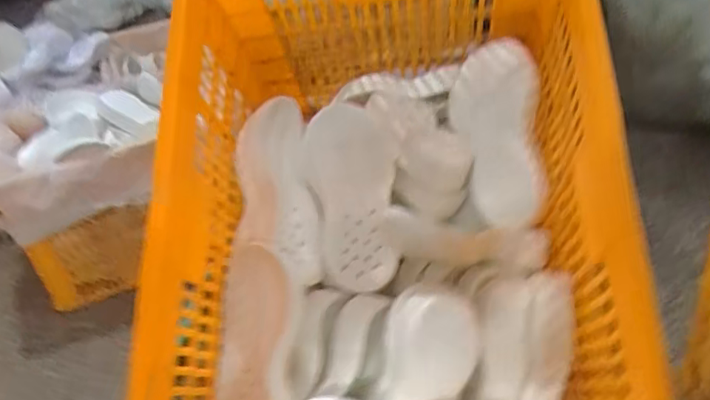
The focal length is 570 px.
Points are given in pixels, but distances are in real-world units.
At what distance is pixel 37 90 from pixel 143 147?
60.5 centimetres

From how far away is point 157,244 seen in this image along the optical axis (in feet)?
2.065

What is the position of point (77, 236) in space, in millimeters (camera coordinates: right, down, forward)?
(-702, 93, 1439)

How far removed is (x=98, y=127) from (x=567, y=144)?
115.4cm

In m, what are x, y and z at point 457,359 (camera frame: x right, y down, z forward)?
(0.120, 0.187, 0.669)

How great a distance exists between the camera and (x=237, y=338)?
0.724 m

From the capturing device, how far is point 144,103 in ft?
4.981

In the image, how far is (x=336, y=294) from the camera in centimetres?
74.0

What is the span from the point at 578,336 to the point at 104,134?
1222 mm

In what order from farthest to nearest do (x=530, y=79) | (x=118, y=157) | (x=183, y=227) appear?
(x=118, y=157)
(x=530, y=79)
(x=183, y=227)

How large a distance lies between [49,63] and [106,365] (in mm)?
1048

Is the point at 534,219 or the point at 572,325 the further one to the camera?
the point at 534,219

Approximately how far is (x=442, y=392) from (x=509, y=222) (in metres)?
0.260

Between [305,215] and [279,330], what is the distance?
0.168 m

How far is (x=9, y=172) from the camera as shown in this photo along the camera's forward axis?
4.923 feet

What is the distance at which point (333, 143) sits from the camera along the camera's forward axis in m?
0.816

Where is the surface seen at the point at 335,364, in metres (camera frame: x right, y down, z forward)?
(-0.024, 0.203, 0.706)

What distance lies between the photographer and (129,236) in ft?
4.608

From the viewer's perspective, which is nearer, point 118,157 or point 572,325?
point 572,325

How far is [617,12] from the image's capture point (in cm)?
259.4

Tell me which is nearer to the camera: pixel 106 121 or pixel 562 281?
pixel 562 281

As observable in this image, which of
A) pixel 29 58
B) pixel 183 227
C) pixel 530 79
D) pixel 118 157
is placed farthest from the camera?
pixel 29 58

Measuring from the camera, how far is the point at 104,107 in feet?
4.914
